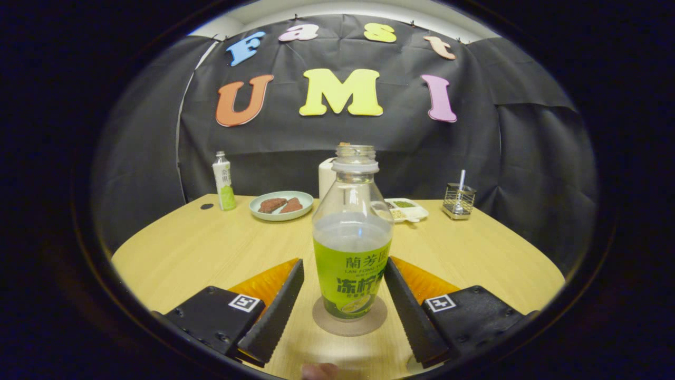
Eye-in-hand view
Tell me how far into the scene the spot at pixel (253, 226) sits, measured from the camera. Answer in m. 0.39
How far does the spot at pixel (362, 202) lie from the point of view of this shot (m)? 0.11
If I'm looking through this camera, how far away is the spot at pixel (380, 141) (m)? 0.64
